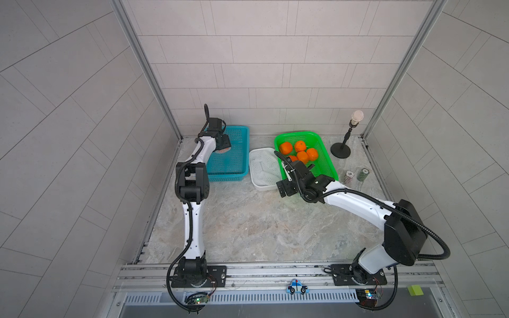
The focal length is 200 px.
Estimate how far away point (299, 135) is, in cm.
112.3
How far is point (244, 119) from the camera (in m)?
1.173
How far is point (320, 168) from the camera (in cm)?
105.7
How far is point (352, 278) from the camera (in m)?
0.732
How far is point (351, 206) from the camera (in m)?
0.527
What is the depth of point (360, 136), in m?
1.253
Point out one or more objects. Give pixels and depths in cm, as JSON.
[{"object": "netted orange front corner", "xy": [312, 154], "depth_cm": 106.1}, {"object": "aluminium front rail", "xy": [247, 282], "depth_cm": 72.8}, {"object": "green sticky note block", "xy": [413, 290], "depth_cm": 68.9}, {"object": "black stand with bulb", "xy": [340, 150], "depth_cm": 114.1}]
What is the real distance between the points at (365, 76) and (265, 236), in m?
0.893
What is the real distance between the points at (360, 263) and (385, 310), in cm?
21.8
